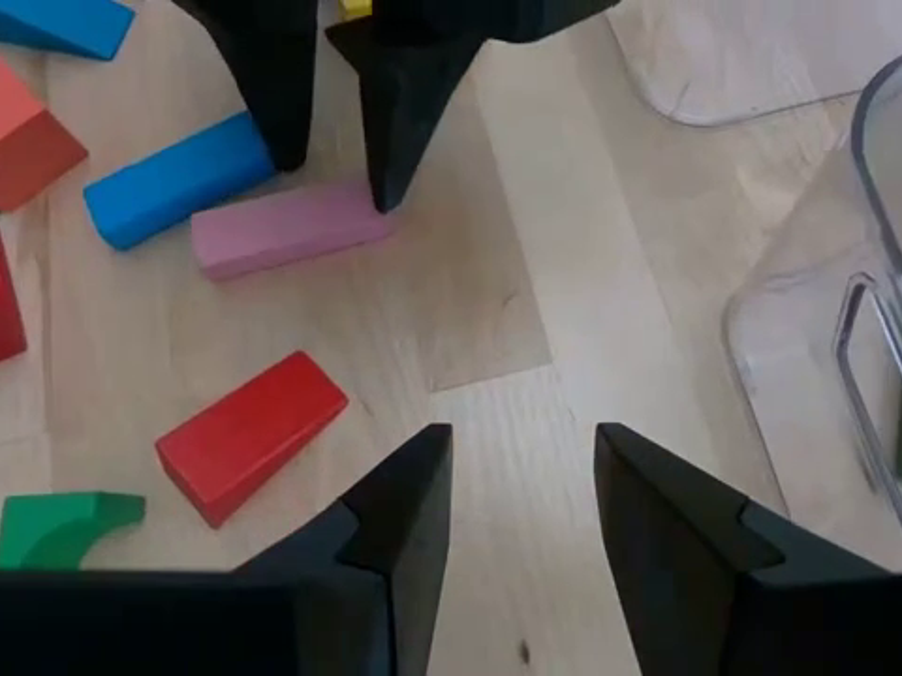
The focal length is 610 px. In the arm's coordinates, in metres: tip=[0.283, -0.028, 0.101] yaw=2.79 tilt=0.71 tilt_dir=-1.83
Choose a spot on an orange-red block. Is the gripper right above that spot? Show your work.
Orange-red block: at (17, 153)
Going straight down, the gripper lands at: (523, 500)
Error right in the picture ≈ -0.195 m
Error up in the picture ≈ 0.130 m
Picture right, in the arm's axes = (cos(yaw), sin(yaw)) = (cos(2.79), sin(2.79)) = (-0.939, 0.344)
Picture up, in the arm's axes = (-sin(yaw), cos(yaw)) = (-0.344, -0.939)
Move = error right * picture right + error up * picture up = -0.195 * (-0.939, 0.344) + 0.130 * (-0.344, -0.939) = (0.138, -0.189) m
New position = tip + move = (0.283, -0.028) + (0.138, -0.189) = (0.421, -0.217) m
Length of the move = sqrt(0.138^2 + (-0.189)^2) = 0.234 m
Lined up (within 0.02 m)? 0.234 >= 0.02, so no
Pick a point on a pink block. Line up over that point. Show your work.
Pink block: at (288, 226)
Going straight down, the gripper lands at: (523, 500)
Error right in the picture ≈ -0.087 m
Error up in the picture ≈ 0.101 m
Picture right, in the arm's axes = (cos(yaw), sin(yaw)) = (cos(2.79), sin(2.79)) = (-0.939, 0.344)
Picture up, in the arm's axes = (-sin(yaw), cos(yaw)) = (-0.344, -0.939)
Move = error right * picture right + error up * picture up = -0.087 * (-0.939, 0.344) + 0.101 * (-0.344, -0.939) = (0.047, -0.125) m
New position = tip + move = (0.283, -0.028) + (0.047, -0.125) = (0.330, -0.153) m
Length of the move = sqrt(0.047^2 + (-0.125)^2) = 0.134 m
Lined up before moving (within 0.02 m)? 0.134 >= 0.02, so no
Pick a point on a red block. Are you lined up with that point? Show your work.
Red block: at (230, 447)
Going straight down, the gripper lands at: (523, 500)
Error right in the picture ≈ -0.097 m
Error up in the picture ≈ 0.015 m
Picture right, in the arm's axes = (cos(yaw), sin(yaw)) = (cos(2.79), sin(2.79)) = (-0.939, 0.344)
Picture up, in the arm's axes = (-sin(yaw), cos(yaw)) = (-0.344, -0.939)
Move = error right * picture right + error up * picture up = -0.097 * (-0.939, 0.344) + 0.015 * (-0.344, -0.939) = (0.086, -0.047) m
New position = tip + move = (0.283, -0.028) + (0.086, -0.047) = (0.369, -0.075) m
Length of the move = sqrt(0.086^2 + (-0.047)^2) = 0.098 m
Lined up (within 0.02 m)? 0.098 >= 0.02, so no
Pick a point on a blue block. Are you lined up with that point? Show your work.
Blue block: at (213, 166)
Going straight down, the gripper lands at: (523, 500)
Error right in the picture ≈ -0.118 m
Error up in the picture ≈ 0.126 m
Picture right, in the arm's axes = (cos(yaw), sin(yaw)) = (cos(2.79), sin(2.79)) = (-0.939, 0.344)
Picture up, in the arm's axes = (-sin(yaw), cos(yaw)) = (-0.344, -0.939)
Move = error right * picture right + error up * picture up = -0.118 * (-0.939, 0.344) + 0.126 * (-0.344, -0.939) = (0.067, -0.159) m
New position = tip + move = (0.283, -0.028) + (0.067, -0.159) = (0.350, -0.187) m
Length of the move = sqrt(0.067^2 + (-0.159)^2) = 0.173 m
Lined up (within 0.02 m)? 0.173 >= 0.02, so no
